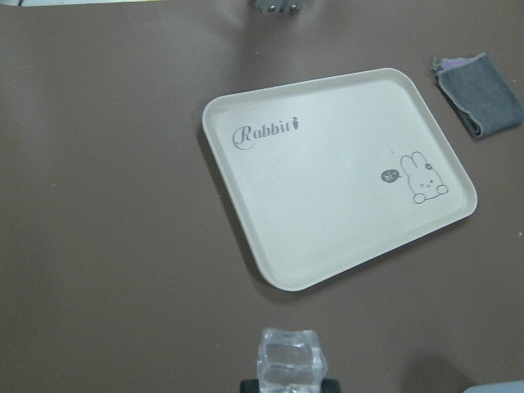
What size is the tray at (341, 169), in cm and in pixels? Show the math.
Real size ≈ 22.4 cm
Opposite edges: (307, 81), (377, 256)
Size in pixels = √((377 - 307)² + (256 - 81)²) = 188 px
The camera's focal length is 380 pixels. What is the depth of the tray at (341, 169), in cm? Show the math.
Depth = focal length × real size / size in pixels = 380 × 22.4 / 188 = 45.3 cm
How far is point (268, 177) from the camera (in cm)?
40.6
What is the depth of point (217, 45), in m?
0.454
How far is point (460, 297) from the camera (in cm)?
42.5
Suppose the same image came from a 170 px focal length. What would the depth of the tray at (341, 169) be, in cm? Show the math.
Depth = focal length × real size / size in pixels = 170 × 22.4 / 188 = 20.3 cm
